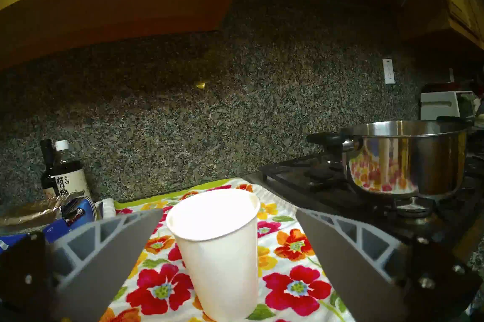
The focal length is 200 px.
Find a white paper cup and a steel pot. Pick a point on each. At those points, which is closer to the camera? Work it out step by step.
White paper cup: pixel (212, 224), depth ≈ 20.9 cm
Steel pot: pixel (396, 159), depth ≈ 23.2 cm
Depths: 20.9 < 23.2
Closer: white paper cup
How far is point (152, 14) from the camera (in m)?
0.442
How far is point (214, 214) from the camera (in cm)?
21.1
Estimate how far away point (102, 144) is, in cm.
54.3
